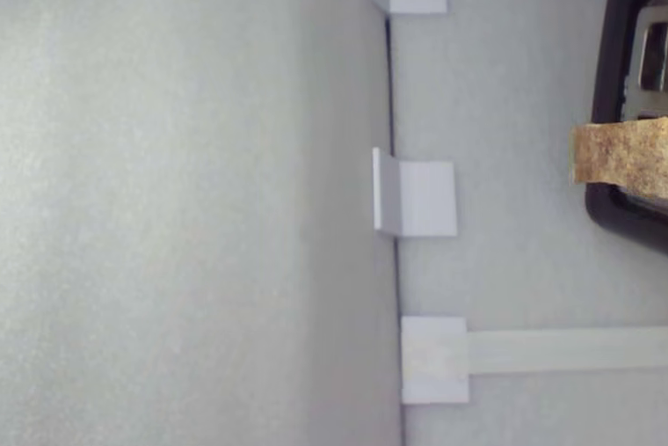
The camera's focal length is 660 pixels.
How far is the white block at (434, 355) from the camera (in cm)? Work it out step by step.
Real size: about 7.2 cm
Endpoints: (434, 318), (435, 403)
Apparent size = sqrt((435 - 434)^2 + (403 - 318)^2) = 85 px
Distance = focal length * real size / apparent size = 660 * 7.2 / 85 = 55.9 cm
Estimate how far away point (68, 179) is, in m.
0.353
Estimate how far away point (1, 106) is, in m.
0.342
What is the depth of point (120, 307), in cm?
35.2
